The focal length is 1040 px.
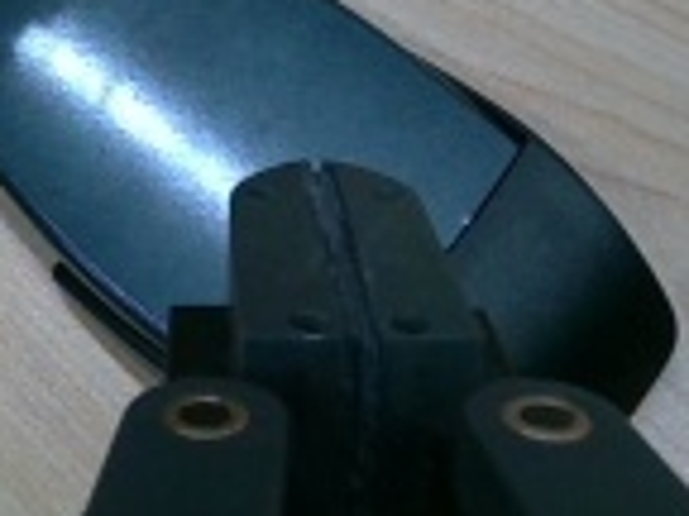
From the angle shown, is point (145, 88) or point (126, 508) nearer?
point (126, 508)

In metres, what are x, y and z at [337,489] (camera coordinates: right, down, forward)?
(-0.001, 0.016, 0.075)

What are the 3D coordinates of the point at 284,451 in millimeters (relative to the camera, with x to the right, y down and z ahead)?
(-4, 12, 64)

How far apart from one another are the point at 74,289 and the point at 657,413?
0.069 meters

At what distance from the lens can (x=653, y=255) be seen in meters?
0.131

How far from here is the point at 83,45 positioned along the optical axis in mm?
130

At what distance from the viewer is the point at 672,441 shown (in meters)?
0.123

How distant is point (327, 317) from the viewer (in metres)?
0.077

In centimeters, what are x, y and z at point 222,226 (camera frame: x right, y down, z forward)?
(-1.4, -0.4, 12.0)

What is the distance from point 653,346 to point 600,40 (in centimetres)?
4.5

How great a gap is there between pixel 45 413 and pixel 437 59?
0.229ft

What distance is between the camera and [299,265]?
0.273 ft

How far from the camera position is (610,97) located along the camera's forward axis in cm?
13.9

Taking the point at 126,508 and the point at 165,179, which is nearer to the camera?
the point at 126,508

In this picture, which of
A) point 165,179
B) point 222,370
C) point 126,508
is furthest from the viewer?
point 165,179

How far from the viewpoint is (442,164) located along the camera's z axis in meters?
0.120

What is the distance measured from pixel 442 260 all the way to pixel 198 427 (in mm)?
27

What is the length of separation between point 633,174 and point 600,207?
18mm

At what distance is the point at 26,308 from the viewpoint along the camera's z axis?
0.134 metres

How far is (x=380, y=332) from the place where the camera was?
0.244 ft

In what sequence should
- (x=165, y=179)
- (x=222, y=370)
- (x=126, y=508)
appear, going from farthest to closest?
1. (x=165, y=179)
2. (x=222, y=370)
3. (x=126, y=508)

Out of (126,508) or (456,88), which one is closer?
(126,508)

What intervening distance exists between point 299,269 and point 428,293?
1.0 cm
